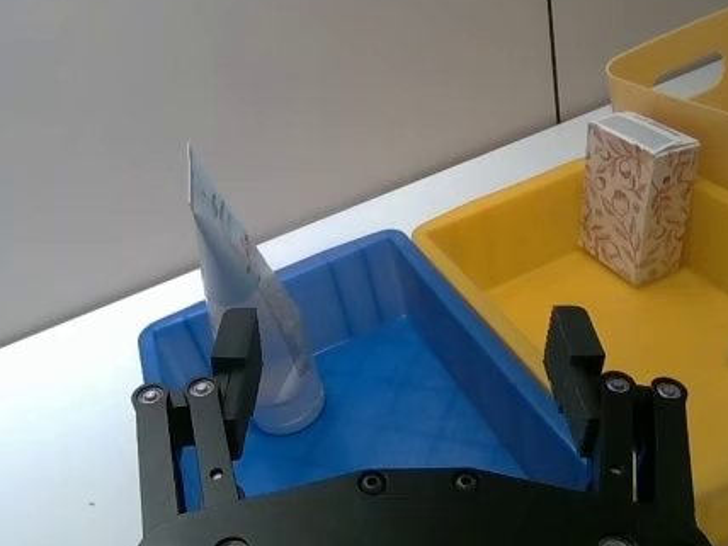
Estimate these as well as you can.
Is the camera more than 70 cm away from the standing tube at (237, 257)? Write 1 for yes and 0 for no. 0
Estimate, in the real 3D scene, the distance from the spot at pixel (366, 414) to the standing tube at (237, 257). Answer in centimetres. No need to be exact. The distance is about 13 cm.
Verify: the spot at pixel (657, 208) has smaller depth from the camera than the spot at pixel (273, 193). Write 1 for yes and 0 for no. 1
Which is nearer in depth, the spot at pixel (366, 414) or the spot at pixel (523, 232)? Closer: the spot at pixel (366, 414)
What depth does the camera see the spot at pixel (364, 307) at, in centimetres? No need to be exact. 44 cm.
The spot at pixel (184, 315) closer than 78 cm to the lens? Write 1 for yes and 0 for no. 1
